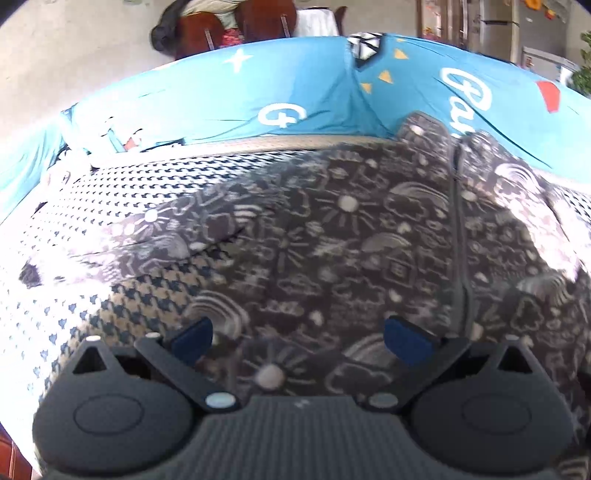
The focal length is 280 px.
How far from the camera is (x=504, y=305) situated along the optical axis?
0.162 meters

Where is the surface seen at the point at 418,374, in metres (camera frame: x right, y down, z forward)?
(0.033, 0.034, 0.067)

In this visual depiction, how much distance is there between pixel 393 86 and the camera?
33.3cm

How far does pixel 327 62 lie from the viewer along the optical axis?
1.107 ft

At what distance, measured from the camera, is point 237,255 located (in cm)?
22.7

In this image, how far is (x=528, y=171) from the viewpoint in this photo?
0.263 m

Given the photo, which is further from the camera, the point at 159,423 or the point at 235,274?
the point at 235,274

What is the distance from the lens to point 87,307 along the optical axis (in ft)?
0.735

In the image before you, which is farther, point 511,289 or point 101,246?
point 101,246

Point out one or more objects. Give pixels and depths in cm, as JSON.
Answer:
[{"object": "houndstooth-patterned bed cover", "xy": [111, 185], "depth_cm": 39.8}]

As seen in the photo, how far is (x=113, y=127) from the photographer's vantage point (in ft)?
1.513

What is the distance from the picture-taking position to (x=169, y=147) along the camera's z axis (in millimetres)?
442

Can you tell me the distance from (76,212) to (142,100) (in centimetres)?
25.7

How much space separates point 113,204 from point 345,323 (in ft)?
1.269

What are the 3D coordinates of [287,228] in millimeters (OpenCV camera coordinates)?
(-13, -24, 248)

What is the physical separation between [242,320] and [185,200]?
0.612 feet

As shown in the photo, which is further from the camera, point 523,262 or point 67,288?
point 67,288

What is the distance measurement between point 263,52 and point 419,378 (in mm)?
467
